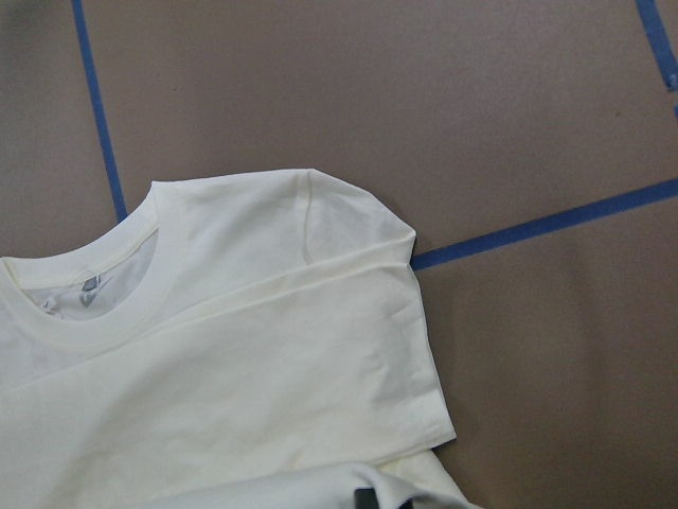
Relative to the surface at (622, 300), the surface at (277, 181) is further back by 6 centimeters.
The distance between the lens and the surface at (150, 379) is 37 centimeters.
In the real scene, the surface at (30, 125) and the surface at (622, 300) are separated by 48 centimeters, point to point.
The surface at (51, 435) is more remote from the camera than the surface at (345, 253) by 7 centimeters.
The distance from the camera to the surface at (54, 249) is 42 centimeters.
The surface at (30, 125) is at a depth of 43 centimeters.
